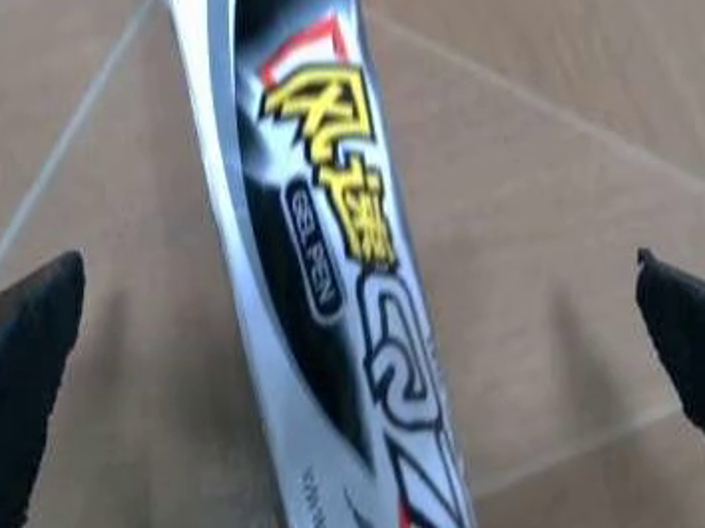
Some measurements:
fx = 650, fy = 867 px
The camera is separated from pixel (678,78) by 19 centimeters.
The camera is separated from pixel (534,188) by 17 centimeters.
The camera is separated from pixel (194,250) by 16 centimeters.
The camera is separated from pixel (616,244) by 17 centimeters.
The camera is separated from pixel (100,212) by 16 centimeters.
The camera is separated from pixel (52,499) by 14 centimeters.
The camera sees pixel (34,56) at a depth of 17 centimeters.
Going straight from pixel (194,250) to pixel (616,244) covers 11 centimeters.
